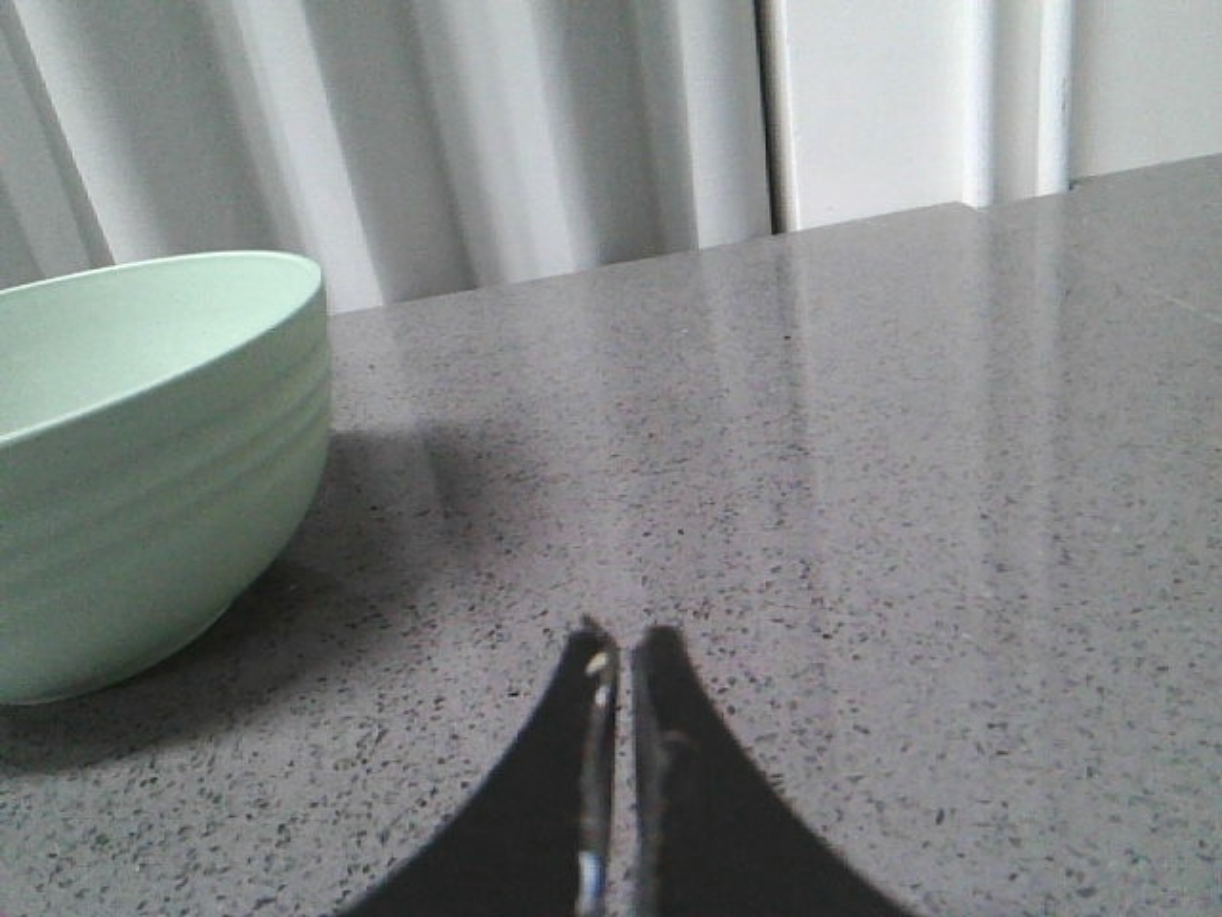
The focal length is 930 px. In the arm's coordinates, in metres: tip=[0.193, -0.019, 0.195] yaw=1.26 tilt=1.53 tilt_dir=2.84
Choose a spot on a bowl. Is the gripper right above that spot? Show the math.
Bowl: pixel (144, 461)
Going straight down, the gripper lands: below the image
Error right in the image ≈ -0.112 m
Error up in the image ≈ 0.110 m
Image right, in the arm's axes = (cos(yaw), sin(yaw)) = (cos(1.26), sin(1.26)) = (0.306, 0.952)
Image up, in the arm's axes = (-sin(yaw), cos(yaw)) = (-0.952, 0.306)
Move = error right × image right + error up × image up = -0.112 × (0.306, 0.952) + 0.110 × (-0.952, 0.306) = (-0.139, -0.073) m
New position = tip + move = (0.193, -0.019) + (-0.139, -0.073) = (0.054, -0.092) m
Distance to move = √((-0.139)² + (-0.073)²) = 0.157 m
Lined up (within 0.02 m)? 0.157 ≥ 0.02, so no
